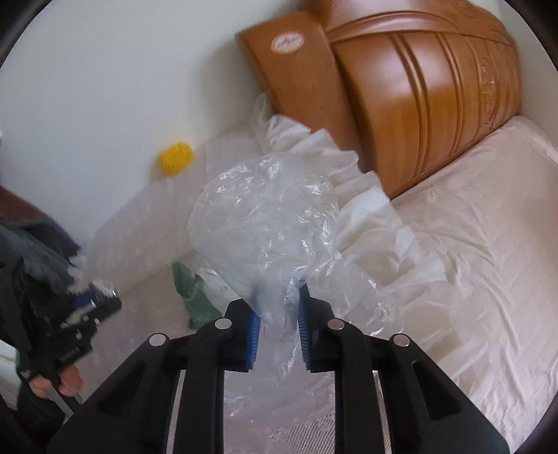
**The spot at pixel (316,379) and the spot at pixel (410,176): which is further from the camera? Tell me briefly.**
The spot at pixel (410,176) is farther.

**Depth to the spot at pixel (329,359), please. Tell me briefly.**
Depth: 2.5 inches.

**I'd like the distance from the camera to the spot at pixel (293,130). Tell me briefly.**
About 12.9 inches.

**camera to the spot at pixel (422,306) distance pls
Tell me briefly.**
5.2 inches, roughly.

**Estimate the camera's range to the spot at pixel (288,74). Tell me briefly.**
Maybe 11.8 inches.

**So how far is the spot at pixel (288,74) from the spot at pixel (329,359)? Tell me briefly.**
Roughly 15.3 inches.

